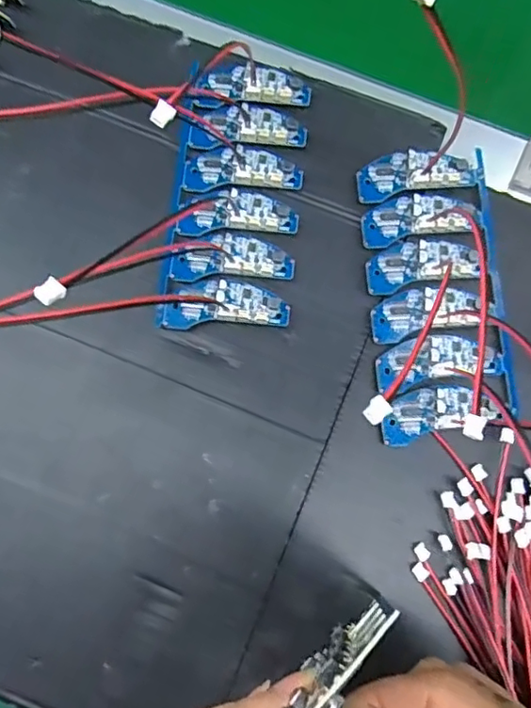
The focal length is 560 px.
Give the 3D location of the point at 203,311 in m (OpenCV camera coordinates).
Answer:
(-0.032, -0.022, 0.295)

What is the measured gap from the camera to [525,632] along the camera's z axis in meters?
0.26

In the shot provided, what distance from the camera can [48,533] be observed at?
10.92 inches

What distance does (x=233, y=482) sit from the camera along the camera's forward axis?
284 mm

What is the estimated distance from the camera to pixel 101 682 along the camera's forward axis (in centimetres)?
26.4

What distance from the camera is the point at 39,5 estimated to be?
1.121 ft

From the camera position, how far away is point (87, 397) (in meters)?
0.29

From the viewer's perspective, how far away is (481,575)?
267 mm

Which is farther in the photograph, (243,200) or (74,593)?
(243,200)

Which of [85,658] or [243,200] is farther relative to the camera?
[243,200]

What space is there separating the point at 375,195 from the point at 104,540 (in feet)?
0.75

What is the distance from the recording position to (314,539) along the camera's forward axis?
0.911 ft

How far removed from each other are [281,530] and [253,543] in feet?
0.05

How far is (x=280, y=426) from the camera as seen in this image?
29.0cm

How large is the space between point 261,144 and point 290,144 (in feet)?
0.05

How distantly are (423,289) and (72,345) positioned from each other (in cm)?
18.6

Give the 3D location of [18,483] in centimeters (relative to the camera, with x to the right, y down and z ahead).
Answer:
(-12.5, 6.6, 28.5)

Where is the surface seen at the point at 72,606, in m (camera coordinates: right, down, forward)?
(-0.092, 0.121, 0.269)

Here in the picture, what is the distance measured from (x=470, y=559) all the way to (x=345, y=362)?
0.368ft

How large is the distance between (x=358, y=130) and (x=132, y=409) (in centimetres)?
20.1
